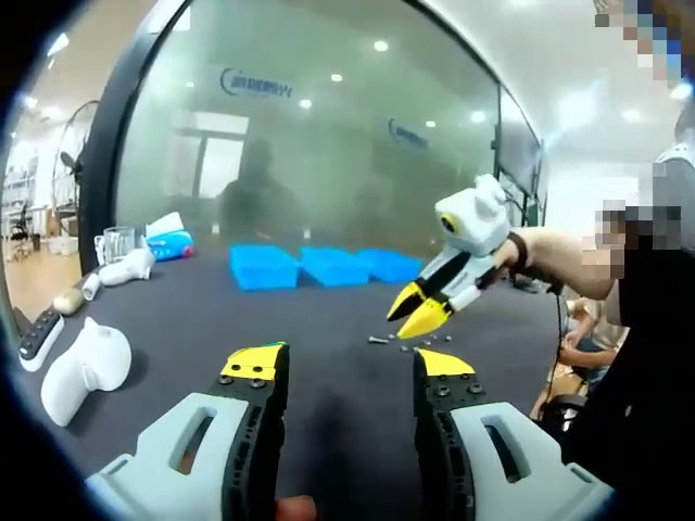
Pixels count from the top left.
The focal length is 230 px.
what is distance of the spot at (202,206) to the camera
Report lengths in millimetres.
Roughly 537 mm.

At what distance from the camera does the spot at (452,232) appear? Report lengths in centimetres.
Approximately 24.6 cm.

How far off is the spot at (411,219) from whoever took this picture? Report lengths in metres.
Around 0.969 m.

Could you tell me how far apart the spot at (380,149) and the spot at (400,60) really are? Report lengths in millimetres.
approx 487 mm

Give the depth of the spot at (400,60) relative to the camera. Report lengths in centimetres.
The depth is 74.8 cm.

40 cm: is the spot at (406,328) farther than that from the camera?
No.

